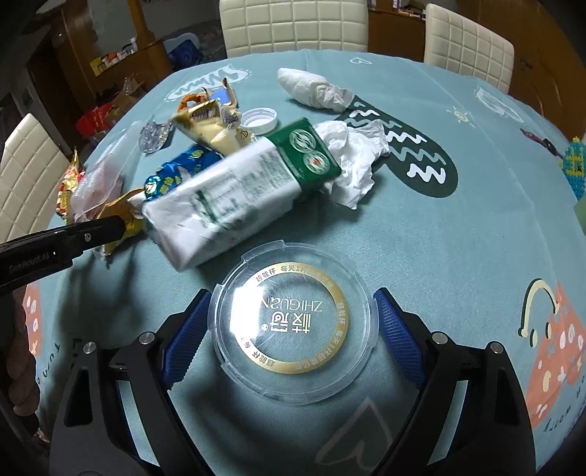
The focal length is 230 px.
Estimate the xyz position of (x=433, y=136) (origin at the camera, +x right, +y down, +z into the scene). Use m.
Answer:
(0.154, -0.107, 0.194)

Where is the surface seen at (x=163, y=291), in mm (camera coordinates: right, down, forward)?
(-87, 38, 131)

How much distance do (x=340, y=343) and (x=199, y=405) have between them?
8.8 centimetres

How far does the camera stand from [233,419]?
0.290 ft

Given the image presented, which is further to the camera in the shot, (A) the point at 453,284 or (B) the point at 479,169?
(B) the point at 479,169

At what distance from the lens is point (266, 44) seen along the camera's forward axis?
1.488 ft

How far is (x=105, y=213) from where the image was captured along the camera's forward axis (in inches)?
5.07

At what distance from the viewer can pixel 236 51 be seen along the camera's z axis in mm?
465

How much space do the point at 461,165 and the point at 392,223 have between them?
12.0cm

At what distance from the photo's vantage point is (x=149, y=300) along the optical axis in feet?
0.421

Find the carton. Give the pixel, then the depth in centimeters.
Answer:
[234, 197], 11.1 centimeters

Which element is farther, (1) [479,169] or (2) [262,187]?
(1) [479,169]

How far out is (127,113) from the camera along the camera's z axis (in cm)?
33.1

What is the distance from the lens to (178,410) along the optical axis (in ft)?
0.295

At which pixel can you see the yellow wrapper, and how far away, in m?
[123,214], 0.140 m

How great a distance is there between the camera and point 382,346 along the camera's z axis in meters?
0.105

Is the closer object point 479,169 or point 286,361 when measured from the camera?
point 286,361

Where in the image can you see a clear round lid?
(290, 322)

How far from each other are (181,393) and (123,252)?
121mm

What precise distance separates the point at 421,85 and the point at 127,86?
2384mm
